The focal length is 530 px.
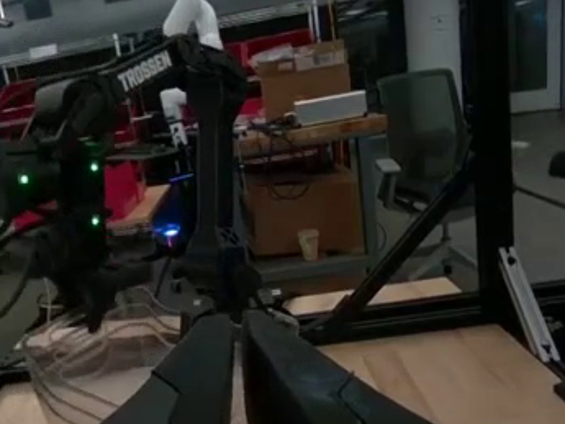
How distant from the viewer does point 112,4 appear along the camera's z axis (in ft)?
15.858

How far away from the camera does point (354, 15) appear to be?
5123 millimetres

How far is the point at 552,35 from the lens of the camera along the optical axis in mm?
5551

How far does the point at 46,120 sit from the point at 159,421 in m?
0.543

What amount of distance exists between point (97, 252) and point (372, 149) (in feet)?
7.195

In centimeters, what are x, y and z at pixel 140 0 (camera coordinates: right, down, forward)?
(-133.0, -195.6, 488.1)

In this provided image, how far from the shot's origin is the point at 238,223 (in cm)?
75.2

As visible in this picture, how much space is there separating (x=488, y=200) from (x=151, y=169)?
8.638ft

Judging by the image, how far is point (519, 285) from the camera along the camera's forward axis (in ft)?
2.397

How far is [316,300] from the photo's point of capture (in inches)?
36.36

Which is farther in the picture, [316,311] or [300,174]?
[300,174]

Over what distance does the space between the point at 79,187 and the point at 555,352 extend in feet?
1.944

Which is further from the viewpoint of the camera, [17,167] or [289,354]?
[17,167]

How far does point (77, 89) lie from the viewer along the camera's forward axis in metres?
0.532

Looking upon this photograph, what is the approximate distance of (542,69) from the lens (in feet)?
18.336

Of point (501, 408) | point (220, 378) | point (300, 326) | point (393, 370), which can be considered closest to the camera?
point (220, 378)

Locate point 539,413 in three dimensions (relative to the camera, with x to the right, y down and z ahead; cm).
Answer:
(26.4, 21.1, 58.5)

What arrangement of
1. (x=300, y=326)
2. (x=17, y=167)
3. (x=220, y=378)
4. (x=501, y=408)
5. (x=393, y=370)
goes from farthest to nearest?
(x=300, y=326)
(x=393, y=370)
(x=501, y=408)
(x=17, y=167)
(x=220, y=378)

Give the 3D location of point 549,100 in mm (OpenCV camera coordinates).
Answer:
(2520, -1055, 5626)

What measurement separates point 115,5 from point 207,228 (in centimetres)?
478.5

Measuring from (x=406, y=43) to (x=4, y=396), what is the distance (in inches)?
198.01

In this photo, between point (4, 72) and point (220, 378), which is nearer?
point (220, 378)

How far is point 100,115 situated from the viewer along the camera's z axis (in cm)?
52.8
